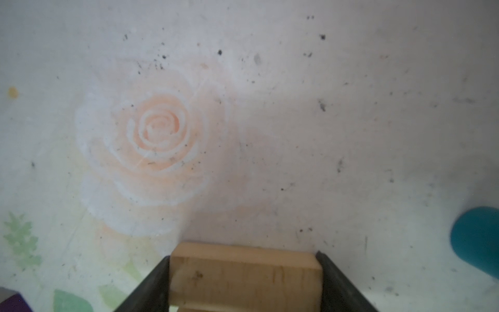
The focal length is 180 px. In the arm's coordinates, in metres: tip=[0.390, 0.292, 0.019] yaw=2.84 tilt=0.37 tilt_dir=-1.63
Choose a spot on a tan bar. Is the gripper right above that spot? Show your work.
Tan bar: pixel (244, 270)
Spot straight below the gripper: (242, 265)
Error right in the picture ≈ 0.001 m
Error up in the picture ≈ 0.006 m (measured in the arm's xy plane; from this camera angle, the point appears below the landing spot)
Picture right, in the arm's axes = (cos(yaw), sin(yaw)) = (cos(2.84), sin(2.84)) = (-0.955, 0.297)
Picture up, in the arm's axes = (-sin(yaw), cos(yaw)) = (-0.297, -0.955)
Move = error right * picture right + error up * picture up = 0.001 * (-0.955, 0.297) + 0.006 * (-0.297, -0.955) = (-0.003, -0.005) m
Target = tip + move = (0.390, 0.292) + (-0.003, -0.005) = (0.387, 0.287) m
Distance to move = sqrt((-0.003)^2 + (-0.005)^2) = 0.006 m
Lined up (within 0.02 m)? 0.006 < 0.02, so yes
